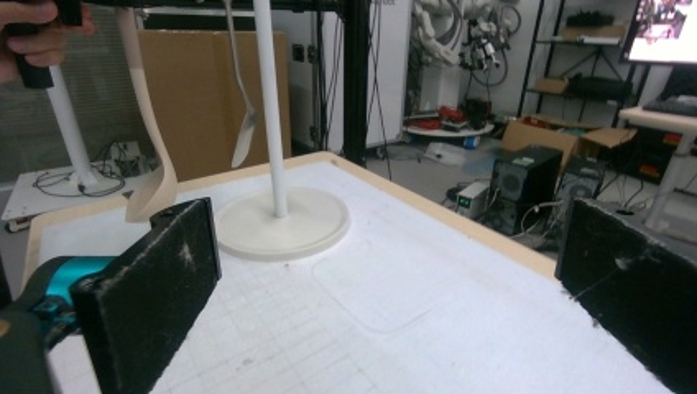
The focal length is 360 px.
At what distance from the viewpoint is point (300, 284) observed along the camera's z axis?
42.1 centimetres

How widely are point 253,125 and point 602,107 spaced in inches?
118.43

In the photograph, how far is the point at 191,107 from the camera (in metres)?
1.778

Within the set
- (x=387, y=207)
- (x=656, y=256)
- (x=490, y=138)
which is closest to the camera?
(x=656, y=256)

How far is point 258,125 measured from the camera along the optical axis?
2.007m

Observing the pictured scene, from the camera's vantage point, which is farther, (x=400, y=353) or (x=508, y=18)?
(x=508, y=18)

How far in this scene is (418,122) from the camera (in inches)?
116.10

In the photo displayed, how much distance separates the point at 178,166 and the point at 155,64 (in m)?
0.500

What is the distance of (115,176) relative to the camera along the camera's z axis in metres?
2.114

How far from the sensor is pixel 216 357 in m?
0.329

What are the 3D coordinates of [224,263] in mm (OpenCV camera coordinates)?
(-160, 87, 456)

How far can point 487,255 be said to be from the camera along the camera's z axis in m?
0.479

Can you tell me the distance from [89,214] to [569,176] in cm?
168.4

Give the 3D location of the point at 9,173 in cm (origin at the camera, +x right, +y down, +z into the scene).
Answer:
(-211.6, -14.1, 220.8)

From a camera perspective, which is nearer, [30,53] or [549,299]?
[30,53]

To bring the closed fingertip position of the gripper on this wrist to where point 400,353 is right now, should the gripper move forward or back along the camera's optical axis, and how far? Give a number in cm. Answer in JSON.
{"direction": "forward", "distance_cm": 22.2}

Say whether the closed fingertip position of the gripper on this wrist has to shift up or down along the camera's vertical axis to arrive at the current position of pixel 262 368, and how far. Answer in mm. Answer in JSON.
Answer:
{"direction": "down", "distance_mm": 148}

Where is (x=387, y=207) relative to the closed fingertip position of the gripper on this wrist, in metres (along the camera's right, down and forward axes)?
(0.055, 0.013, 0.488)

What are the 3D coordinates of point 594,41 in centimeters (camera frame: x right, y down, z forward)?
(169.9, -107.1, 245.8)

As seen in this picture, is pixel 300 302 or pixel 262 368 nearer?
pixel 262 368

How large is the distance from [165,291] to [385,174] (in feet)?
7.807

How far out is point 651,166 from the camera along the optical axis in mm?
2275

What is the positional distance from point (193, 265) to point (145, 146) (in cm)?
265.2

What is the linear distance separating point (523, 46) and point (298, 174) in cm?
300.2

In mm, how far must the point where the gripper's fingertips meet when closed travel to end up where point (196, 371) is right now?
290

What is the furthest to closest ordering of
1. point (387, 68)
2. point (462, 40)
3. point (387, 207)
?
point (462, 40) > point (387, 68) > point (387, 207)

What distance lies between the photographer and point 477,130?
292.9 centimetres
